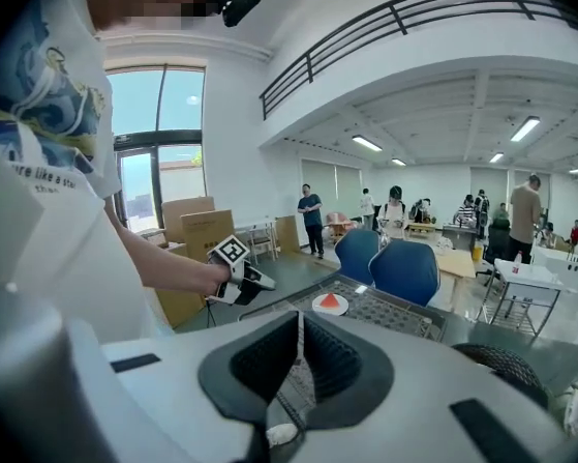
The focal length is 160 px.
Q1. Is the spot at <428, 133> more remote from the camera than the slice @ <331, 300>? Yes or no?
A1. Yes

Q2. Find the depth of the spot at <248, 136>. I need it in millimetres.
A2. 3162mm

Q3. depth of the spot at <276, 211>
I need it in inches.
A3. 150.4in

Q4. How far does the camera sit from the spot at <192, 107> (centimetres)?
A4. 257.6cm

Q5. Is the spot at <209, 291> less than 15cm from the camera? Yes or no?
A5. No

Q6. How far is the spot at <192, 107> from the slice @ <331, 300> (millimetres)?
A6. 4161mm

